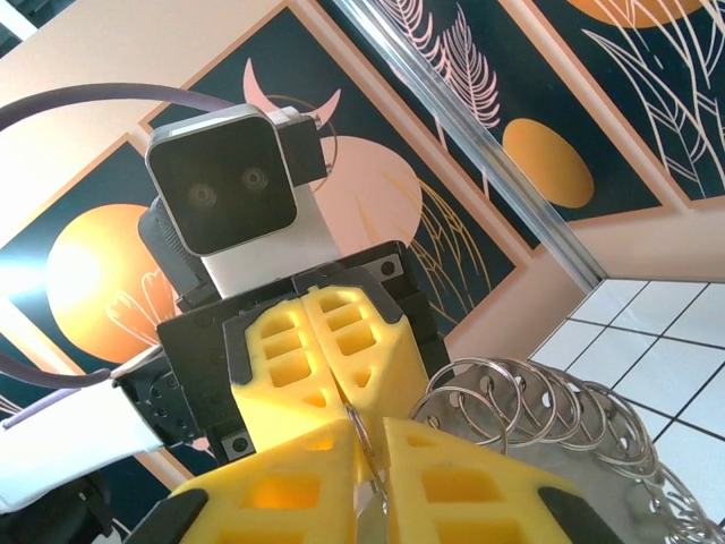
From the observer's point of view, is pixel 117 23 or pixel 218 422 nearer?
pixel 218 422

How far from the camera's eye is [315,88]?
762 mm

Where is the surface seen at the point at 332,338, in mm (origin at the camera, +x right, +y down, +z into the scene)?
(-8, 17, 124)

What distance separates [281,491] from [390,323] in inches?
2.38

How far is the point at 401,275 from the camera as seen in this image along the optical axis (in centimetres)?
18.7

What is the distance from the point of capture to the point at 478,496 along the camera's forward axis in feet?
0.233

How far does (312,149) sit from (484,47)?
565 millimetres

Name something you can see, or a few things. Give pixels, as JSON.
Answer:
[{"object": "keyring", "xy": [534, 397]}]

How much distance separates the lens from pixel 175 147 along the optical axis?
13.9 centimetres

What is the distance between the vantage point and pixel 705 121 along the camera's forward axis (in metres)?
0.453

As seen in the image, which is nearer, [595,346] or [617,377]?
[617,377]

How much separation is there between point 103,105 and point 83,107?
0.030 m

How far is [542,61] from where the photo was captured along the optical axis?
0.562m

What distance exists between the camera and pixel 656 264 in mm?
678

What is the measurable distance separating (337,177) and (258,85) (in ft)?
0.654

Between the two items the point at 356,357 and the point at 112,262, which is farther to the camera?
the point at 112,262

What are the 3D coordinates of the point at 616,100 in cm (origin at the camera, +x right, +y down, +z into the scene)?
(29.6, -20.5, 51.6)

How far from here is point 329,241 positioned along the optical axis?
0.599 ft
